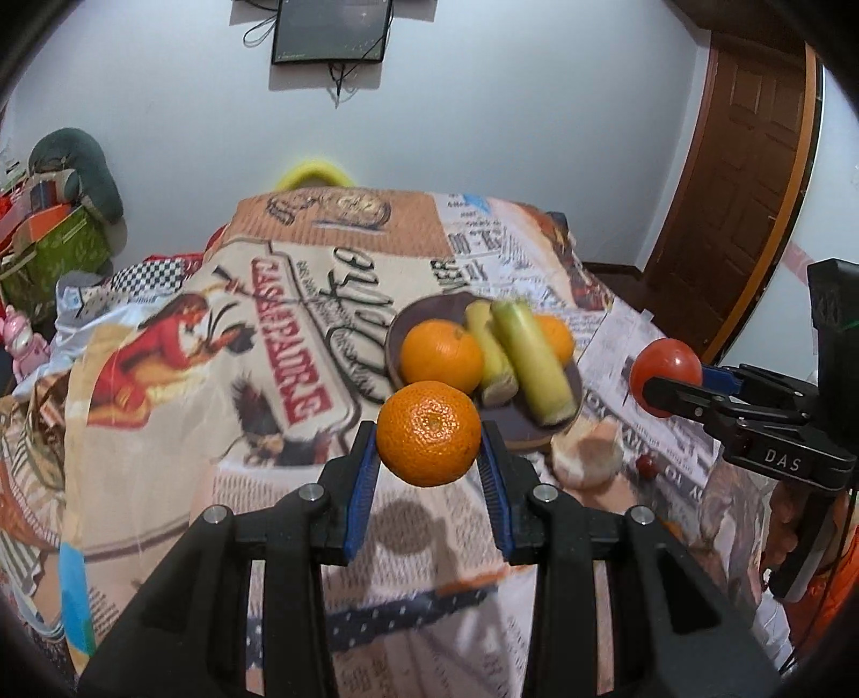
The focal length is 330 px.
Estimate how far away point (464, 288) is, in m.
0.434
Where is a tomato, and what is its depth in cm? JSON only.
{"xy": [666, 357], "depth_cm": 15.5}
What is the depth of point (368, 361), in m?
0.289
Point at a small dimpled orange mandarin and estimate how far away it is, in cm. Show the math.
Position in the image: (428, 425)
Opposite edges: (428, 380), (428, 486)
Size in the image = 486 - 380 = 106 px
Real size: about 3.5 cm
Distance from the camera = focal length * real size / size in the image = 330 * 3.5 / 106 = 10.9 cm
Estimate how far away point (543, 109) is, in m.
1.131
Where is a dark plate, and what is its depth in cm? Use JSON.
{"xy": [520, 432], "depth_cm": 25.3}
